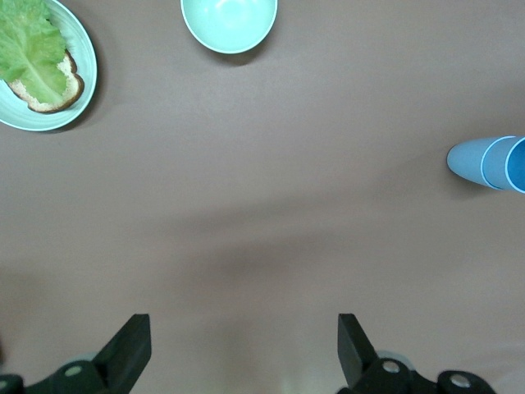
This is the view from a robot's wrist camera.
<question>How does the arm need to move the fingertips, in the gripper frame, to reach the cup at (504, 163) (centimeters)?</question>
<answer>right: 32.9 centimeters / up: 8.8 centimeters / forward: 26.5 centimeters</answer>
